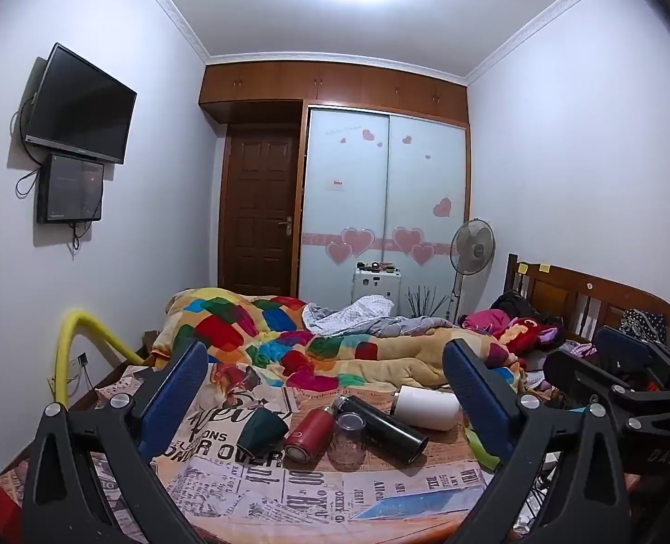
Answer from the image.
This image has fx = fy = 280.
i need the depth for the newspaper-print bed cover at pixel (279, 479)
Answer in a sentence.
The distance between the lens and the newspaper-print bed cover at pixel (279, 479) is 37.5 cm.
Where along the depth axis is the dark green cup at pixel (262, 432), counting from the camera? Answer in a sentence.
The z-distance from the camera to the dark green cup at pixel (262, 432) is 42.6 cm.
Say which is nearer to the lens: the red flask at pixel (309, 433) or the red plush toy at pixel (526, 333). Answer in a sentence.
In the depth comparison of the red flask at pixel (309, 433) and the red plush toy at pixel (526, 333), the closer one is the red flask.
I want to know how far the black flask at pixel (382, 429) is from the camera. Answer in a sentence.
Measured from the camera, the black flask at pixel (382, 429) is 45.4 cm away.
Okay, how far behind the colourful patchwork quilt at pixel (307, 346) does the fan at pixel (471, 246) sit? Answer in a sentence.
Relative to the camera, the fan at pixel (471, 246) is deeper than the colourful patchwork quilt at pixel (307, 346) by 85.5 cm.
